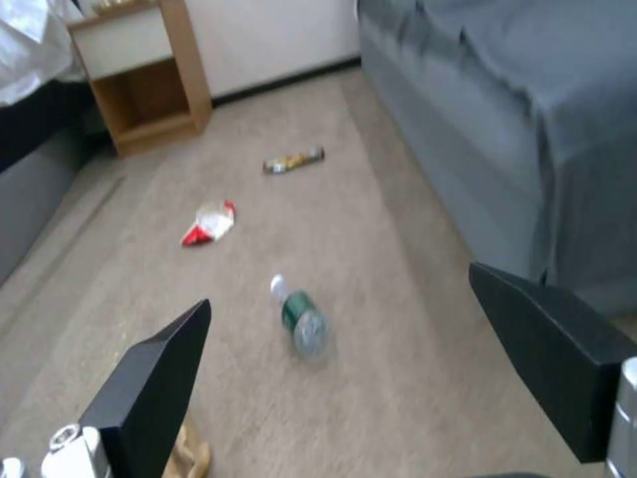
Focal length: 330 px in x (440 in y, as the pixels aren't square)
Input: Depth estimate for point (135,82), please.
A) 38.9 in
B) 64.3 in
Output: B
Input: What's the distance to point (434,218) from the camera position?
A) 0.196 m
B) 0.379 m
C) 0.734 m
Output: C
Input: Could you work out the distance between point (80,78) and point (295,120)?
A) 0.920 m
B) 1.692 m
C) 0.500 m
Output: A
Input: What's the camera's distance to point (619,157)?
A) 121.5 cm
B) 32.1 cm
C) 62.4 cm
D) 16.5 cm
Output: B
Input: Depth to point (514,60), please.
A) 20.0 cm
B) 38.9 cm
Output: B
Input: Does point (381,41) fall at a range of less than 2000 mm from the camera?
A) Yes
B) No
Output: A
